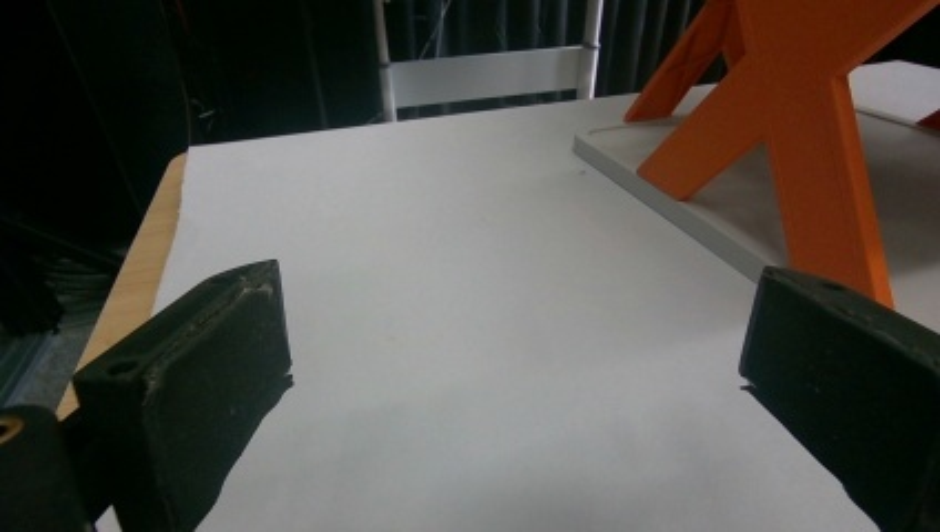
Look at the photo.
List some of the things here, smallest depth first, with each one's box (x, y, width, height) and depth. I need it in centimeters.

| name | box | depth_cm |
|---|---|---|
| orange wooden stand | [625, 0, 315, 306] | 18.1 |
| black curtain | [160, 0, 543, 144] | 166.9 |
| white chair | [372, 0, 231, 122] | 173.9 |

